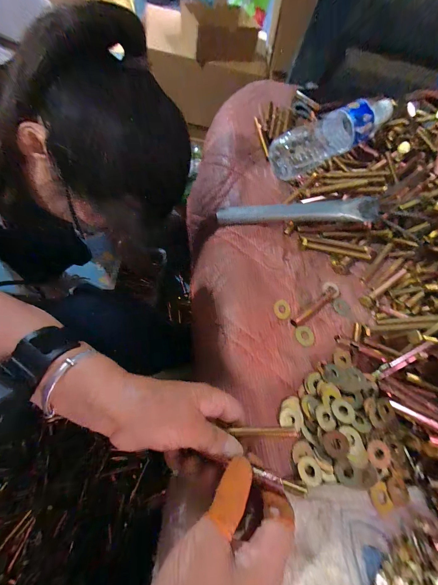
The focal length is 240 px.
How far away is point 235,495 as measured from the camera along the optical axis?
173 millimetres

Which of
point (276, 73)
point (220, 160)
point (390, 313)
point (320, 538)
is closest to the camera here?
point (320, 538)

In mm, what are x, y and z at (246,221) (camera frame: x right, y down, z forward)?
(40, -104, 347)

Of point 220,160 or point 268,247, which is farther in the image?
point 220,160

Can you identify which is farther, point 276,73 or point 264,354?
point 276,73

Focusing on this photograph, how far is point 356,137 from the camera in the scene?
1.246ft

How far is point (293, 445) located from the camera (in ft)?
0.83

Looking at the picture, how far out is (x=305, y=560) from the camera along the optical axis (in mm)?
212

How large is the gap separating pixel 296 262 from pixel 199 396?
0.746ft

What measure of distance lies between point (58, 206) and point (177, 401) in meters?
0.29

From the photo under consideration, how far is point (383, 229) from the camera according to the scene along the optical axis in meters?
0.36

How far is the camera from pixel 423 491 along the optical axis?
0.25m

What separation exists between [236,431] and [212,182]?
1.185 feet

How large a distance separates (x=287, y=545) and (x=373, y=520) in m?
0.13

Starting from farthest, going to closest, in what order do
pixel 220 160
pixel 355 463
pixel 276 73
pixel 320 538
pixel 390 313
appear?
1. pixel 276 73
2. pixel 220 160
3. pixel 390 313
4. pixel 355 463
5. pixel 320 538

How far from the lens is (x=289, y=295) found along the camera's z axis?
322 mm

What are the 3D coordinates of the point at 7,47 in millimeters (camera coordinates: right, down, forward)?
(-219, -255, 249)

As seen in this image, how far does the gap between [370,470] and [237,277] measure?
0.821 ft

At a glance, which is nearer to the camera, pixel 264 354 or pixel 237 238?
pixel 264 354

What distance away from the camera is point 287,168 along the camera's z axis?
0.38m

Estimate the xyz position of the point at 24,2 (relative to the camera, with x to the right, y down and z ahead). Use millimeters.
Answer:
(-242, -362, 297)

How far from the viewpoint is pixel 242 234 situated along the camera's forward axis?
1.146 ft

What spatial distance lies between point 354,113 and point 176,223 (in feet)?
1.62
